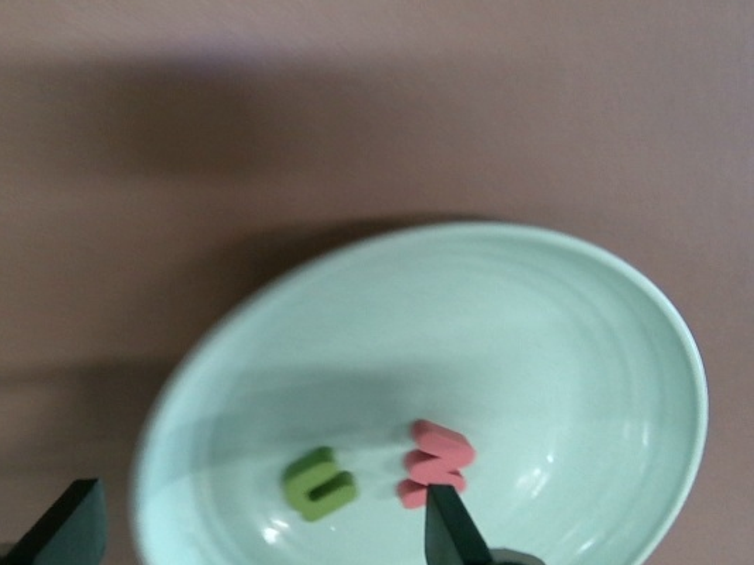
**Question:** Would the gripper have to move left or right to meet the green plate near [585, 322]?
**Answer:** right

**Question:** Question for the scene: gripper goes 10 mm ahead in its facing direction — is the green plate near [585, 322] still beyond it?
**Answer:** yes

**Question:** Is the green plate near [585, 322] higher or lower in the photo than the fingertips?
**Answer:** higher

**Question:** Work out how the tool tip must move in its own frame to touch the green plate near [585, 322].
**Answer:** 106 mm right; 48 mm up; 25 mm forward

